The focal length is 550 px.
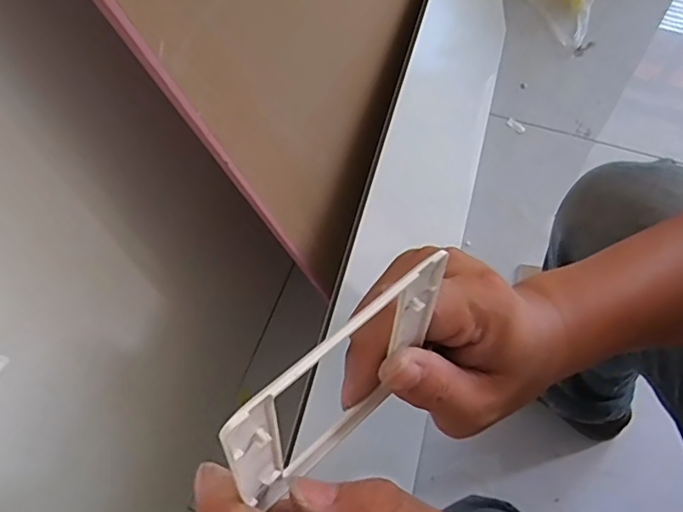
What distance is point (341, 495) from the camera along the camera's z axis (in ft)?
0.62

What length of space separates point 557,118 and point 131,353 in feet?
2.51

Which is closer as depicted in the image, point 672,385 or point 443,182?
point 672,385

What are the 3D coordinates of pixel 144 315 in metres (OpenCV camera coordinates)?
(-0.185, 0.056, 0.559)

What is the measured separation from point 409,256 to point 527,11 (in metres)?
0.88

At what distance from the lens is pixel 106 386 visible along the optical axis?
0.56 metres

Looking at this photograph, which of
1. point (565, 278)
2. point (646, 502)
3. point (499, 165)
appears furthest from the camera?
point (499, 165)

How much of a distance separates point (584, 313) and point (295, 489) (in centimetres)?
17.3

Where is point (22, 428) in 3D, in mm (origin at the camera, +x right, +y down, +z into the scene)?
(-244, 133, 469)

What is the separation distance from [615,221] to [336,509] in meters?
0.30

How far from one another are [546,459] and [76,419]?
0.58 m

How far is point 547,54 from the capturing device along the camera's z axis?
95.9 centimetres

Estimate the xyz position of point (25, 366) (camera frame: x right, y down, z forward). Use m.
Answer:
(-0.227, 0.080, 0.439)

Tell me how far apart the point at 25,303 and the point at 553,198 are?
0.73 metres

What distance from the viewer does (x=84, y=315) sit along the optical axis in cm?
48.1

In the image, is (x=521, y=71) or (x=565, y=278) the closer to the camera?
(x=565, y=278)

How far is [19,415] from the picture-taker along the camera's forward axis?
1.484 feet

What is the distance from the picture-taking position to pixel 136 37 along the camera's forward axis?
0.32 m

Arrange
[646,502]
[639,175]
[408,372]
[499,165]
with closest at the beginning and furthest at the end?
[408,372] → [639,175] → [646,502] → [499,165]

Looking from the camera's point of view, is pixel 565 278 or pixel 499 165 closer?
pixel 565 278

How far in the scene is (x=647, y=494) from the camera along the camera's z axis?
72.2 cm

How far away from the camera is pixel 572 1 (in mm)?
939

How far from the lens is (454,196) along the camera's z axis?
0.93m
